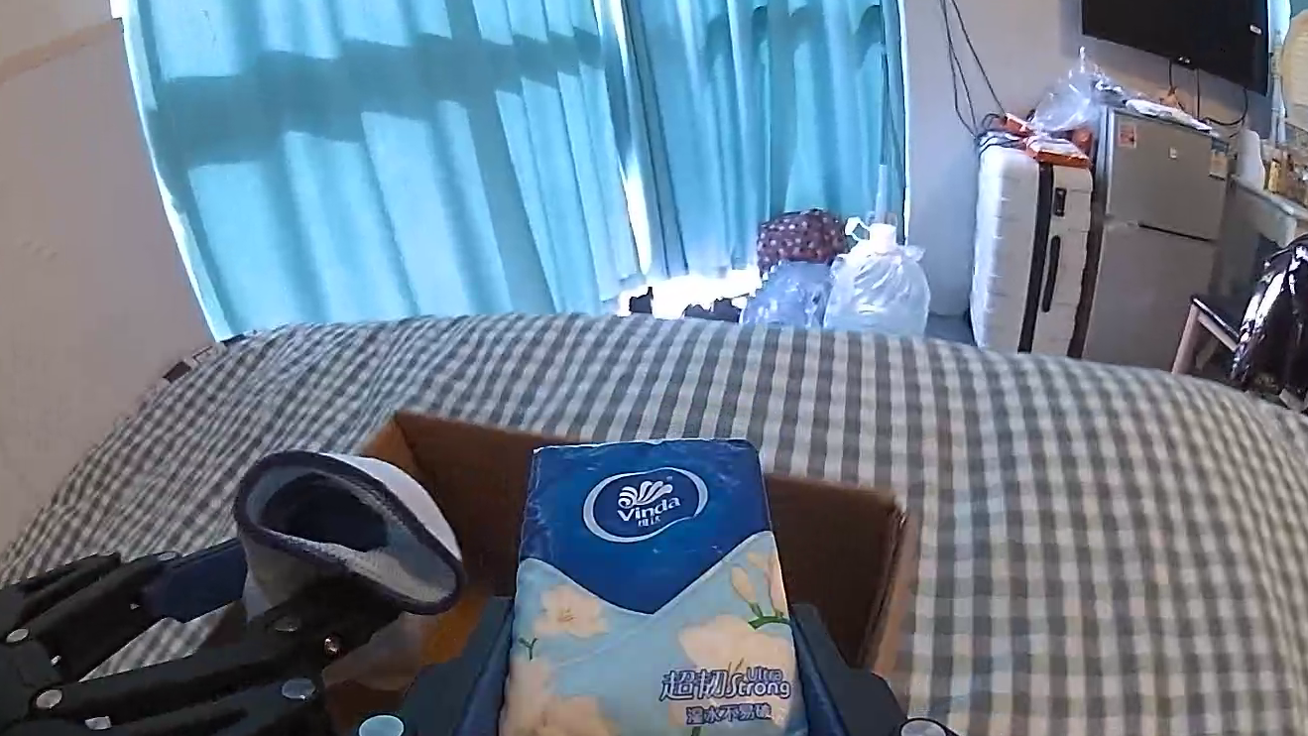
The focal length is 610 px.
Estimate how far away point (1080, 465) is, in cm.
27.7
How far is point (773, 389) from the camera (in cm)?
37.2
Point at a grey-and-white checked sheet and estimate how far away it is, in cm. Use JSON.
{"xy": [1096, 504], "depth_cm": 25.9}
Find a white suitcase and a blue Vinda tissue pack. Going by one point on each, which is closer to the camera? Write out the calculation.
White suitcase: at (1035, 209), depth ≈ 120.4 cm
Blue Vinda tissue pack: at (654, 652), depth ≈ 9.9 cm
Compare the depths: 9.9 < 120.4
Closer to the camera: blue Vinda tissue pack
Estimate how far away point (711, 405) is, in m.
0.371
